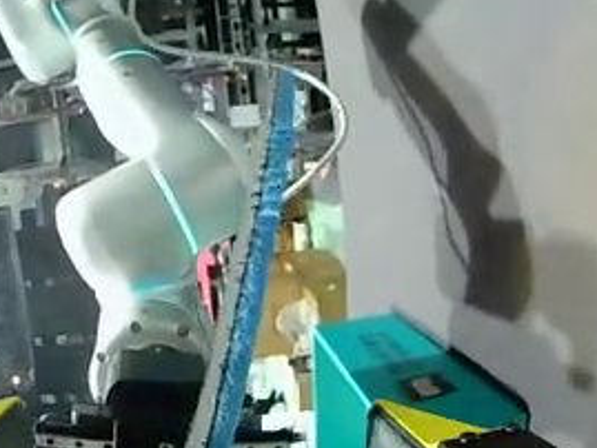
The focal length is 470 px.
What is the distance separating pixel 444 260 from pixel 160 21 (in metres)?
2.287

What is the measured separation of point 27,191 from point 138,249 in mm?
6057

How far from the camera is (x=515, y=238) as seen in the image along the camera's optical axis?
0.423 meters

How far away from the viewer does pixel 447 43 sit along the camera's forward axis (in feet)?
1.621

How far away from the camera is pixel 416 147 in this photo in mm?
617

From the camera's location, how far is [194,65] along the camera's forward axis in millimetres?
2374

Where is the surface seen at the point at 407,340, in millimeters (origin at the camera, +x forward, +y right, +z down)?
(624, 153, 157)

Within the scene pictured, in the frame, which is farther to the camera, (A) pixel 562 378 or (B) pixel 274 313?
(B) pixel 274 313

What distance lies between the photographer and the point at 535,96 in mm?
365

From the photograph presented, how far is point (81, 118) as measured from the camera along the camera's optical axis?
2.314 metres

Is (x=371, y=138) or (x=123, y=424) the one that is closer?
(x=123, y=424)

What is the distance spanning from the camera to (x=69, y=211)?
1.160 feet

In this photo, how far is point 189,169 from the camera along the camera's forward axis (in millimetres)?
381

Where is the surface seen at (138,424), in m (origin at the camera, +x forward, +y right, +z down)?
(0.211, -0.078, 0.102)

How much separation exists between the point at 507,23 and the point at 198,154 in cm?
31.1

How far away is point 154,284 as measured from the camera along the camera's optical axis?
36.2 centimetres

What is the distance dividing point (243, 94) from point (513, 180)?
223.2 centimetres

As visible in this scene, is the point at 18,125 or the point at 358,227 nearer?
the point at 358,227

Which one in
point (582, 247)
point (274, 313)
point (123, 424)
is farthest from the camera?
point (274, 313)

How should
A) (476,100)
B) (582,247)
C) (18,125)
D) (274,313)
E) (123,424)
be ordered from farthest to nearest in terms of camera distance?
(274,313)
(18,125)
(476,100)
(582,247)
(123,424)

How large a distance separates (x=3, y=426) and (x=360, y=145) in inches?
31.22

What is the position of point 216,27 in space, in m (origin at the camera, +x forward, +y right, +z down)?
(2.369, -0.414, -1.070)

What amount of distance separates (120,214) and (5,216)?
622.0cm
